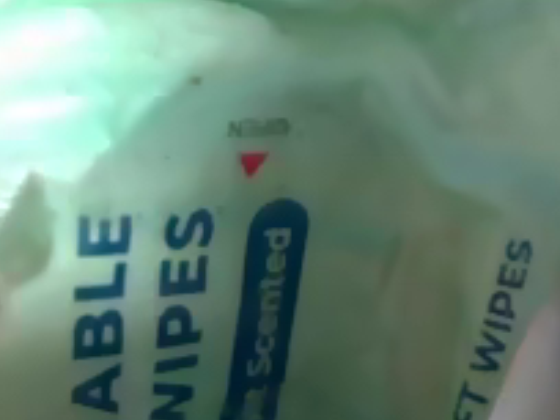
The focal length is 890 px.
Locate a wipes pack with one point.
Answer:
(182, 218)

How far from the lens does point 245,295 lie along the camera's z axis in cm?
7.0

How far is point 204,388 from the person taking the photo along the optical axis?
7.1 centimetres

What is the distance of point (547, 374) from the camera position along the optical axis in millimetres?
243

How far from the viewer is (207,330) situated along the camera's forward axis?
7.0cm

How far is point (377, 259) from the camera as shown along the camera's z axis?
0.238 ft

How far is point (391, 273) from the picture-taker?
0.073 m

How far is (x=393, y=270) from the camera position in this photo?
0.239 ft
